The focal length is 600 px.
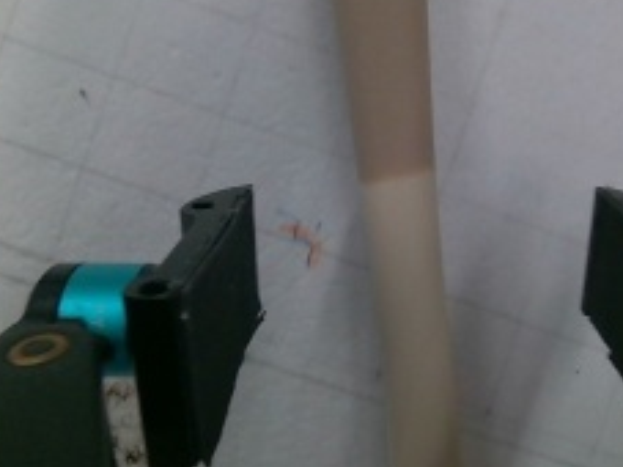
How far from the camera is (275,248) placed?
0.407 feet

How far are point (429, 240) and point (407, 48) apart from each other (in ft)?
0.108

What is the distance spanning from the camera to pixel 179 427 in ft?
0.228

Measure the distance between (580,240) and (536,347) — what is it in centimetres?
2.4

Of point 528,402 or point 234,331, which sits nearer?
point 234,331

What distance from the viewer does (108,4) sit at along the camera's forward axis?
0.121 m

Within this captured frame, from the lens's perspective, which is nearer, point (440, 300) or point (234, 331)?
point (234, 331)

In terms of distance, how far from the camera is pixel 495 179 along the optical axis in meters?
0.120

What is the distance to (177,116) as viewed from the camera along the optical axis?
0.405 feet

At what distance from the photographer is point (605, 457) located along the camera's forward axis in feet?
0.400

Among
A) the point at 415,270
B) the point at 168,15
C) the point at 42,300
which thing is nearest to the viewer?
the point at 42,300

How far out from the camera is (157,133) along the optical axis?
124 millimetres

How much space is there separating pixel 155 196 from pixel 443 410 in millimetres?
70

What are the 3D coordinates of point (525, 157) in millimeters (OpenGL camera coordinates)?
(45, 16, -120)

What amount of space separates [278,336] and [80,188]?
5.1 centimetres

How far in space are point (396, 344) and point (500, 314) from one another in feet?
0.105

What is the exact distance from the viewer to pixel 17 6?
0.121 m

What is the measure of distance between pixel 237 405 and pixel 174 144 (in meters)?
0.055

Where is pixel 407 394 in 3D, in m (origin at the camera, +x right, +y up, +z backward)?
(0.017, -0.027, -0.102)

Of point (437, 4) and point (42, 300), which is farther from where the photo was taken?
point (437, 4)

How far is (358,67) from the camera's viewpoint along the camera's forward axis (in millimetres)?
103

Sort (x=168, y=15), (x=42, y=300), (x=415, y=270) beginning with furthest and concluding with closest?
(x=168, y=15) > (x=415, y=270) > (x=42, y=300)

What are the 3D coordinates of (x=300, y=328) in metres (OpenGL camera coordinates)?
(-0.002, -0.019, -0.125)
